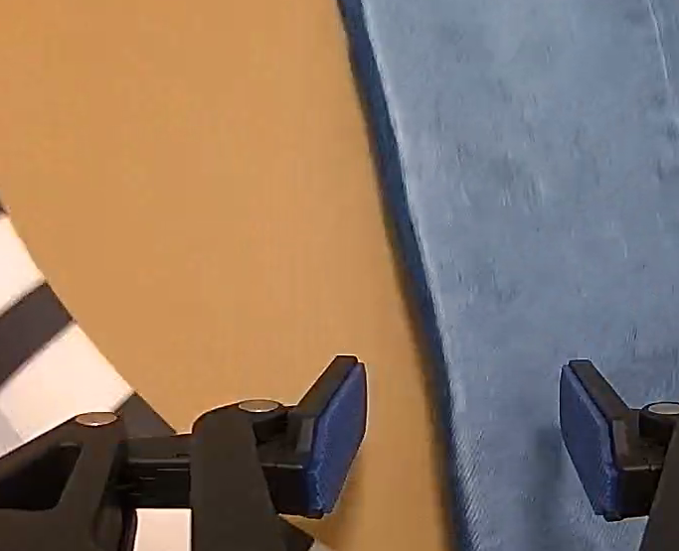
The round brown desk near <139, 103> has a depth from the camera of 8.9 inches.
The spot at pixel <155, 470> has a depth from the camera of 3.8 inches.
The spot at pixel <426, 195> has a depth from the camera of 8.2 inches.
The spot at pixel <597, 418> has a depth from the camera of 4.2 inches.
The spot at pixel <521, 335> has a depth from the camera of 7.5 inches.
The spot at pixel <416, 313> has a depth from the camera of 7.9 inches.
